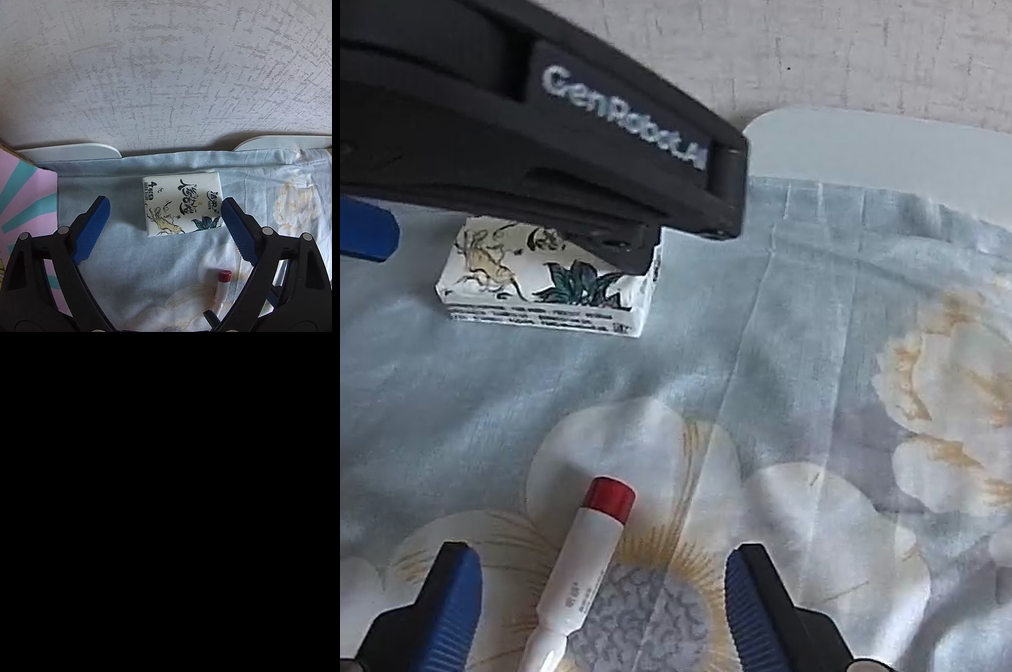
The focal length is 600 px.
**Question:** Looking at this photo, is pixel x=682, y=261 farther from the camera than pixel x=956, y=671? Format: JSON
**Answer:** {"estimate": true}

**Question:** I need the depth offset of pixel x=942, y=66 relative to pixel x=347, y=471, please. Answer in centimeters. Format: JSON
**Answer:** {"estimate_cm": 3.1}

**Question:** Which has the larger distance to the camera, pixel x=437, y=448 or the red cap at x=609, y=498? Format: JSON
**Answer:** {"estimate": "pixel x=437, y=448"}

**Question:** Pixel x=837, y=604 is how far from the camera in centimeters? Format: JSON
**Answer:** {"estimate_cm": 12.6}

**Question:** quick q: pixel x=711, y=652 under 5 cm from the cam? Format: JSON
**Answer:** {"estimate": false}

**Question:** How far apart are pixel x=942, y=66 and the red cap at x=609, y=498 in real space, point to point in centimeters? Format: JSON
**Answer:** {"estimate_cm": 18.3}

